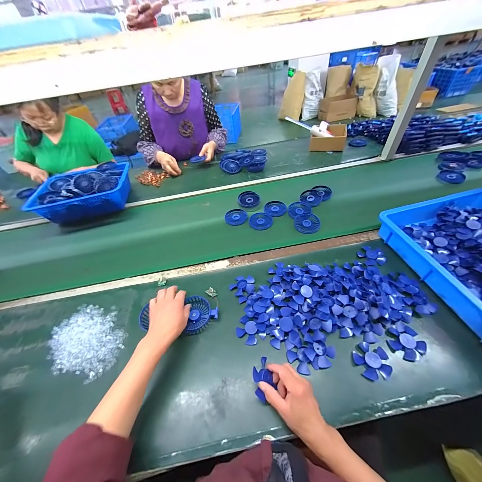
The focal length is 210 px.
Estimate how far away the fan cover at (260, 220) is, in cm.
78.2
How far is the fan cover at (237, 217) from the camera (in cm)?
81.2
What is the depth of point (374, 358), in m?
0.437
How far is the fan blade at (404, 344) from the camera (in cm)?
46.4
